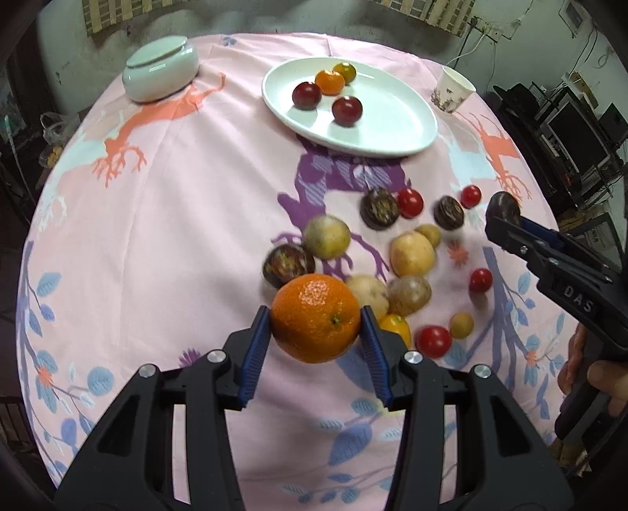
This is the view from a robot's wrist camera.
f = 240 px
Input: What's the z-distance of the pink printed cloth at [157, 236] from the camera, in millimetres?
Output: ~197 mm
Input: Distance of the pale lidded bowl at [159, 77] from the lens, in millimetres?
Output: ~235 mm
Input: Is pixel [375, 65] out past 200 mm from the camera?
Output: yes
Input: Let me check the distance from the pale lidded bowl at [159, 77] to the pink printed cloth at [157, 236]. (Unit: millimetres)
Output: ~262 mm
